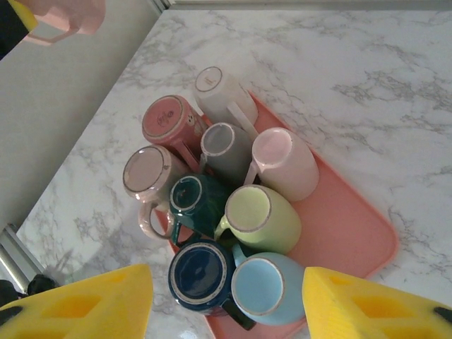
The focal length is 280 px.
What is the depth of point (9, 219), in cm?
68.1
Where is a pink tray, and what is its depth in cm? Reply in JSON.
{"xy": [347, 238], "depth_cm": 35.6}
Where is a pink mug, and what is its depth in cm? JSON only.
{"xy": [171, 125], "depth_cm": 41.0}
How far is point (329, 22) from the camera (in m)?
0.51
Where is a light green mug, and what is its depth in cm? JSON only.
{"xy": [259, 217], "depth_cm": 31.0}
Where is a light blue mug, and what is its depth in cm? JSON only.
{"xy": [267, 279], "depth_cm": 27.9}
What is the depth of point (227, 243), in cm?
37.2
